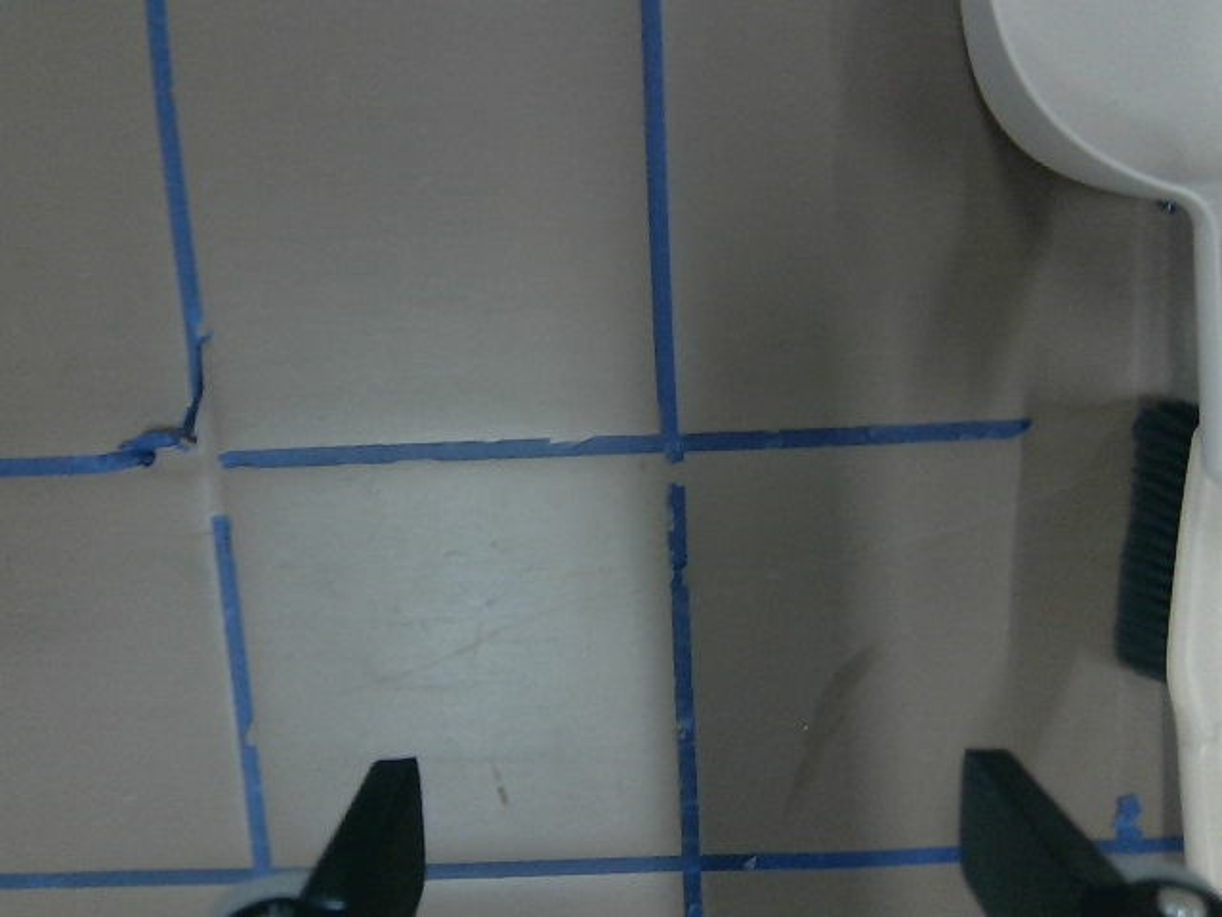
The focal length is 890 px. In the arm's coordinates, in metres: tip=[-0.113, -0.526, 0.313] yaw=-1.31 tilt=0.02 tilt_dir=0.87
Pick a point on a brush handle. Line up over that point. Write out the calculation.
Brush handle: at (1186, 669)
Going straight down, the gripper lands at: (652, 514)
Gap right in the image ≈ 0.259 m
Gap up in the image ≈ -0.074 m
Image right, in the arm's axes = (cos(yaw), sin(yaw)) = (cos(-1.31), sin(-1.31)) = (0.258, -0.966)
Image up, in the arm's axes = (-sin(yaw), cos(yaw)) = (0.966, 0.258)
Move = gap right * image right + gap up * image up = 0.259 * (0.258, -0.966) + (-0.074) * (0.966, 0.258) = (-0.005, -0.269) m
Target = tip + move = (-0.113, -0.526) + (-0.005, -0.269) = (-0.118, -0.795) m
Distance to move = sqrt((-0.005)^2 + (-0.269)^2) = 0.269 m
Lined up already (within 0.02 m)? 0.269 >= 0.02, so no
